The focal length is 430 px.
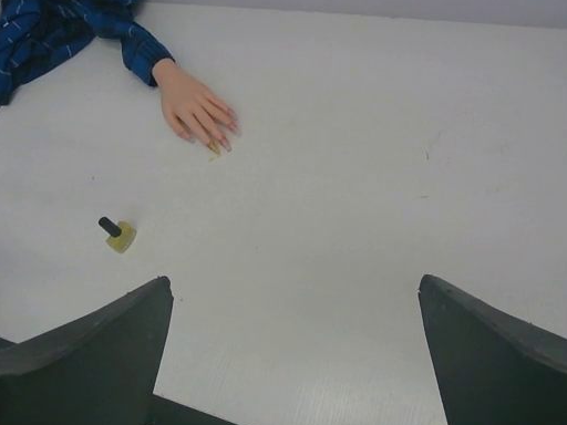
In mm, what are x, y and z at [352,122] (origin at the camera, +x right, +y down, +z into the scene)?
(109, -140, 678)

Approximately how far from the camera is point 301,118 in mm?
700

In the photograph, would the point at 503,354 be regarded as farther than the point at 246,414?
No

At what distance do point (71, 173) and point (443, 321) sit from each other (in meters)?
0.74

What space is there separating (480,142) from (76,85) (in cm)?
73.3

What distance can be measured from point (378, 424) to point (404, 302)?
5.70 inches

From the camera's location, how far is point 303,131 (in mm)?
687

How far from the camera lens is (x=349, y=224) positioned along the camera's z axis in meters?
0.59

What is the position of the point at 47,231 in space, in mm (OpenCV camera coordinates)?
(-371, 31, 687)

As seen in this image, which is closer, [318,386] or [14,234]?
[318,386]

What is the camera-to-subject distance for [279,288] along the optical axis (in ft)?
1.86

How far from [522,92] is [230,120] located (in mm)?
451

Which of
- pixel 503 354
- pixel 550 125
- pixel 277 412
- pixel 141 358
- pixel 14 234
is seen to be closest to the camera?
pixel 503 354

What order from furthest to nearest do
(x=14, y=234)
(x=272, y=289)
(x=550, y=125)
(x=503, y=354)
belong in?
(x=14, y=234), (x=550, y=125), (x=272, y=289), (x=503, y=354)

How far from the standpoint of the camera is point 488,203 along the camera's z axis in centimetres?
56.7

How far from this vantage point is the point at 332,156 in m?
0.65

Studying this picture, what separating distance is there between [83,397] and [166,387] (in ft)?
1.60

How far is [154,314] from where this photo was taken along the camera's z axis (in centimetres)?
13.2

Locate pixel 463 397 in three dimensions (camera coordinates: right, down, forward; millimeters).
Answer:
(45, 47, 105)

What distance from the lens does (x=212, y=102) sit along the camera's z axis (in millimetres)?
714

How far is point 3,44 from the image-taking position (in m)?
0.83

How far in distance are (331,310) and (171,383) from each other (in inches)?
8.65

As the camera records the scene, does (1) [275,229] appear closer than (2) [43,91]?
Yes
